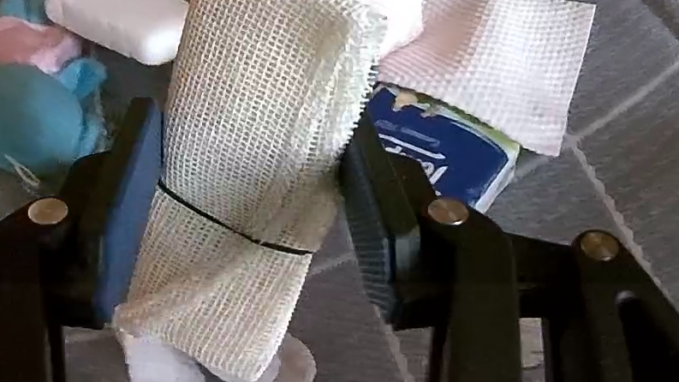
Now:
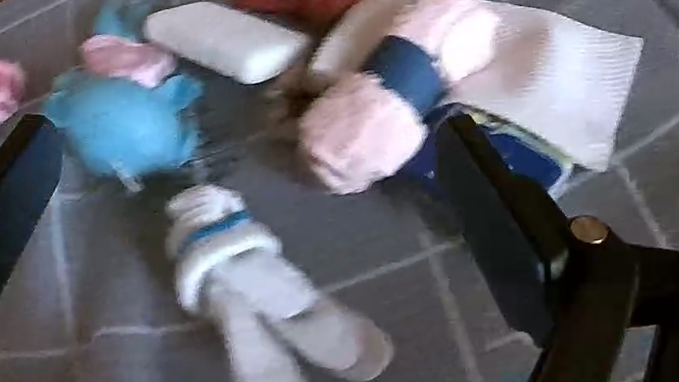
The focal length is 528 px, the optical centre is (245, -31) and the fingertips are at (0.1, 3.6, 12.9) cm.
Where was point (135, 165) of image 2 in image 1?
[31, 158]
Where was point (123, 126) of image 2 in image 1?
[17, 116]
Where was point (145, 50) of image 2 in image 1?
[49, 32]
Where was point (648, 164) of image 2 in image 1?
[608, 147]
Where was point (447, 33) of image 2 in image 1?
[368, 3]
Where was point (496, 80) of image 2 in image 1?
[426, 55]
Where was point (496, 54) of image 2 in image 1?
[425, 26]
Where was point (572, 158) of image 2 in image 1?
[518, 141]
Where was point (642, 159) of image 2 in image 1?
[601, 141]
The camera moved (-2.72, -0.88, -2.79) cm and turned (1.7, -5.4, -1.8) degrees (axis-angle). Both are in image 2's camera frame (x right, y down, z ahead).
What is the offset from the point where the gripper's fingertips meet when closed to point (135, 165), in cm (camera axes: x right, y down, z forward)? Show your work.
In image 1: (31, 158)
Lens distortion: too large to triangulate
Depth by eye ≈ 27.8 cm
Right of the camera ≈ -6.2 cm
Down from the camera ≈ 11.0 cm
Offset = (right, down, depth) - fingertips = (-6.2, 11.0, 27.8) - (0.1, 3.6, 12.9) = (-6.3, 7.4, 14.9) cm
Between the fingers? no
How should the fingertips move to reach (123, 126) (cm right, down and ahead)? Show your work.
In image 1: (17, 116)
Lens distortion: too large to triangulate
Depth by eye ≈ 27.7 cm
Right of the camera ≈ -6.7 cm
Down from the camera ≈ 8.7 cm
Offset = (right, down, depth) - fingertips = (-6.7, 8.7, 27.7) - (0.1, 3.6, 12.9) = (-6.8, 5.1, 14.8) cm
Between the fingers? no
